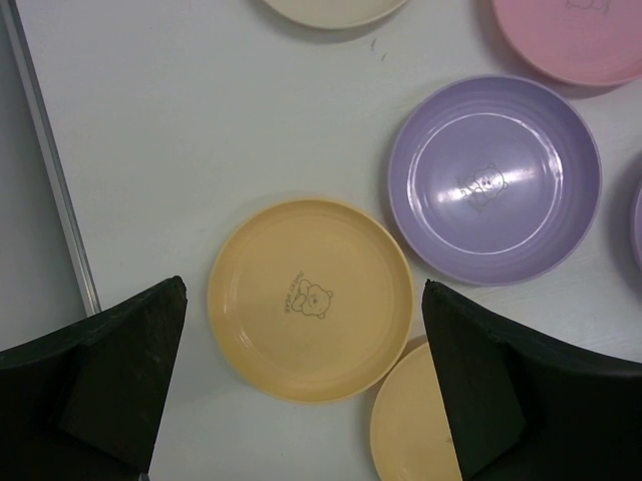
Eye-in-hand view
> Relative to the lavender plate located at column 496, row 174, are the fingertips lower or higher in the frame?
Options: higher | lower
lower
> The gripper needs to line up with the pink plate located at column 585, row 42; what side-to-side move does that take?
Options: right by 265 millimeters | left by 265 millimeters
right by 265 millimeters
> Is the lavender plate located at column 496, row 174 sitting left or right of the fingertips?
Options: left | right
right
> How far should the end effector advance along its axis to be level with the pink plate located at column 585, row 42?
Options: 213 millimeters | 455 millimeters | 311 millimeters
311 millimeters
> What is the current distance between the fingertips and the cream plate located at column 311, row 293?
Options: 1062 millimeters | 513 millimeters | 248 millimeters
248 millimeters
